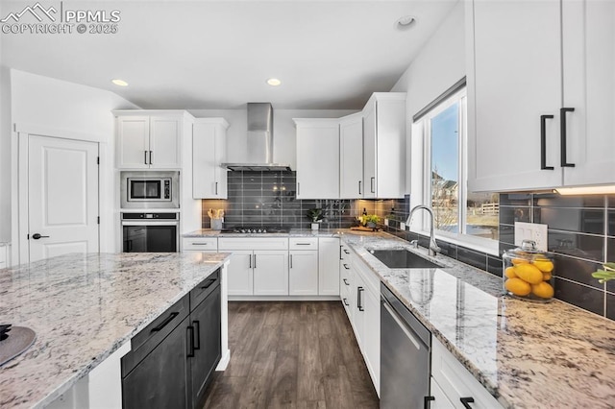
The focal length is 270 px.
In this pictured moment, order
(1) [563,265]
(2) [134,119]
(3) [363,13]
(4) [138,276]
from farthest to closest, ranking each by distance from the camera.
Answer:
(2) [134,119], (3) [363,13], (4) [138,276], (1) [563,265]

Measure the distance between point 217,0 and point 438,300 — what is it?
218 centimetres

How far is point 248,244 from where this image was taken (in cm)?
336

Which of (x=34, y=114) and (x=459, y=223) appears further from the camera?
(x=34, y=114)

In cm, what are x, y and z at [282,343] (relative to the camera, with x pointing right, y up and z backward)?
(-23, -128, -245)

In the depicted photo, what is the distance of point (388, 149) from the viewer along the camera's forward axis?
278 centimetres

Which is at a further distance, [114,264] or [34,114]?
[34,114]

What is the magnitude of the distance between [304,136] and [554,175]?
3.00m

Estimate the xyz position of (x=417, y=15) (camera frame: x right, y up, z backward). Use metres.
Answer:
(0.77, 1.33, -1.87)

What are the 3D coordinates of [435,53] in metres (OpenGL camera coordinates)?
(0.99, 1.17, -2.06)

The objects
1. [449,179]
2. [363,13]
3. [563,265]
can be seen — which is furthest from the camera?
[449,179]

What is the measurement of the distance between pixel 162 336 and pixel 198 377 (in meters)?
0.55

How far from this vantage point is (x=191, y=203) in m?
3.58

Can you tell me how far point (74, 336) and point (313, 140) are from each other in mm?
3134

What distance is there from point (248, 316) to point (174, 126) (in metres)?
2.49

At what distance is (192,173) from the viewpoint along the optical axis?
3.56 metres

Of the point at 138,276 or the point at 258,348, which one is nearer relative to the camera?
the point at 138,276

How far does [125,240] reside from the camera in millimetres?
3324

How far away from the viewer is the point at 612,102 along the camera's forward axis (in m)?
0.65

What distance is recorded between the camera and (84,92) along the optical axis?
3064 millimetres

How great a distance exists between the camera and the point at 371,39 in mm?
2152

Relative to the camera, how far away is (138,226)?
130 inches

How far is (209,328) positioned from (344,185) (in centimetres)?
233
